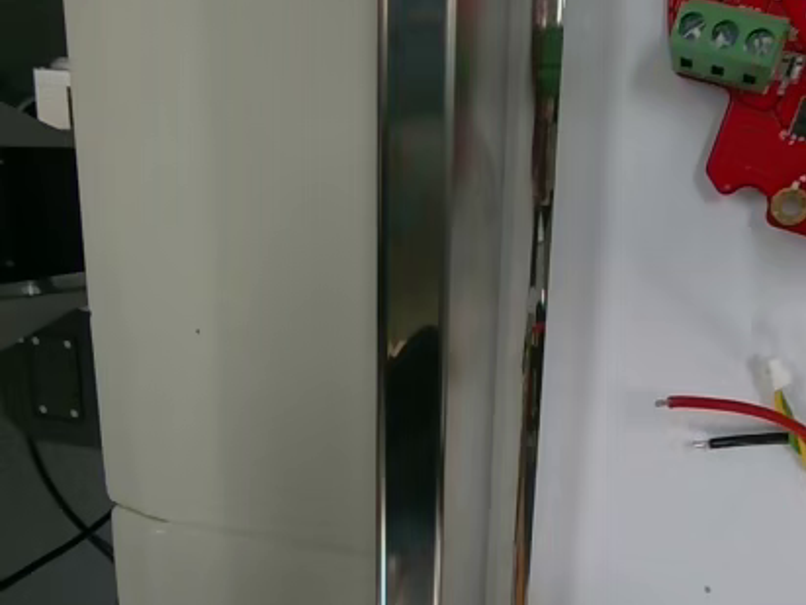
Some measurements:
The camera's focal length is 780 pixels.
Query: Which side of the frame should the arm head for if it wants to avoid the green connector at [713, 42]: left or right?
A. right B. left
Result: B.
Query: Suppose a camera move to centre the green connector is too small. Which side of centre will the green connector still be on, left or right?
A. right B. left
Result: A.
